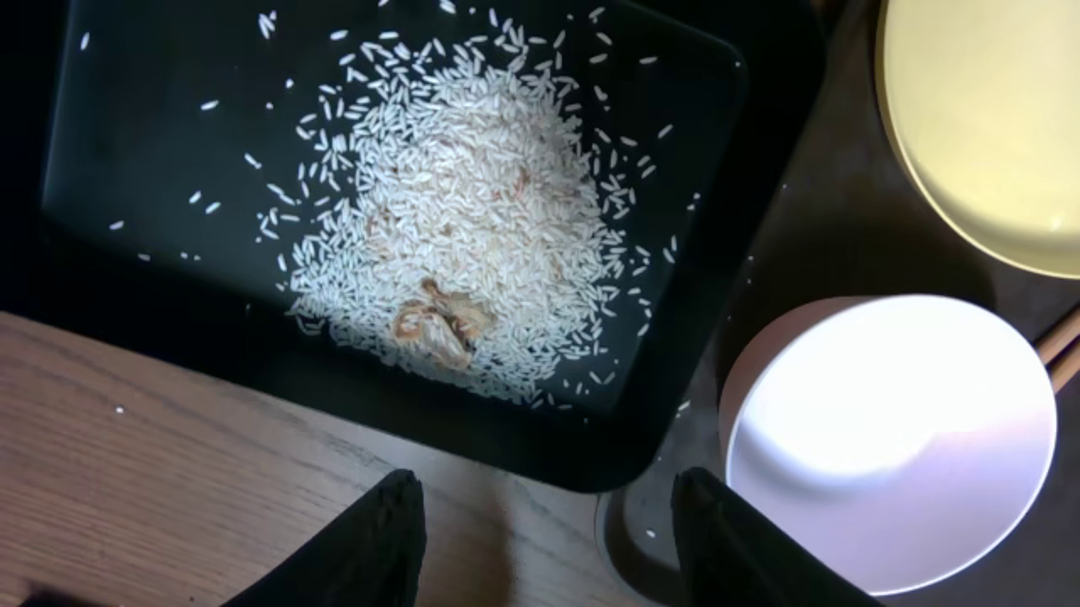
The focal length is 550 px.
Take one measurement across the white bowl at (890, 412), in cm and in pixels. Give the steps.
Real size: about 11.5 cm
Edges: (768, 325), (1016, 523)
Size in pixels = sqrt((1016 - 768)^2 + (523 - 325)^2) = 317 px
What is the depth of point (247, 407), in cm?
24.3
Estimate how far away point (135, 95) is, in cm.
20.8
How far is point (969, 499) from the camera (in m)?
0.216
